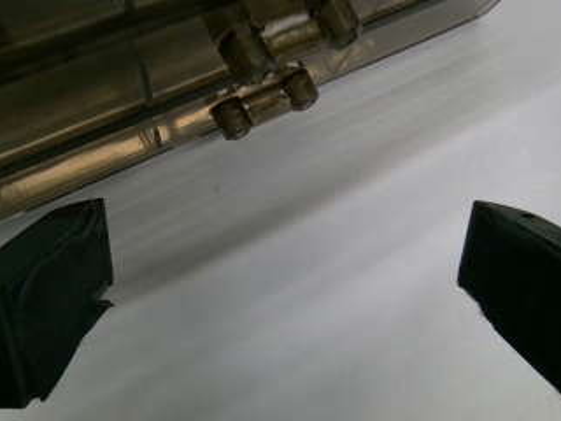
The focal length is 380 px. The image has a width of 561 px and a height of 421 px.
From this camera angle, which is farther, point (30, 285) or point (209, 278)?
point (209, 278)

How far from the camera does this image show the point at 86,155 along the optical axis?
10.6 centimetres

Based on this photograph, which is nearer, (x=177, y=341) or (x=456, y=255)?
(x=177, y=341)

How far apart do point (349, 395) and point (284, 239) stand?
0.060 meters

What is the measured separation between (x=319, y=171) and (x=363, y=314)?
0.056 meters

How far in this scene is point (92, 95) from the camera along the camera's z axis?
0.269 ft

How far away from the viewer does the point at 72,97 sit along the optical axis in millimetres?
79

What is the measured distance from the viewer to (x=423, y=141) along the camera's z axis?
160 millimetres

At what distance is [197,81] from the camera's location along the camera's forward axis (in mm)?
100

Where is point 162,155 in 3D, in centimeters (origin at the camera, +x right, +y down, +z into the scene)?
(-4.3, -2.0, 13.4)

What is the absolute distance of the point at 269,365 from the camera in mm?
132

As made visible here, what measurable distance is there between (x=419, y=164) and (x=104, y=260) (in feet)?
0.411

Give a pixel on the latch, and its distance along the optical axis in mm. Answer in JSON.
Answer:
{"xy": [265, 99], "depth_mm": 124}

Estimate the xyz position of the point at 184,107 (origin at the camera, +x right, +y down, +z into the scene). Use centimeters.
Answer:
(-2.8, -3.0, 10.8)

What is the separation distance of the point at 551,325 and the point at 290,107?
0.094 m

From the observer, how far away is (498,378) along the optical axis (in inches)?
5.98

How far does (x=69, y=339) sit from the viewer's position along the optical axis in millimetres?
72
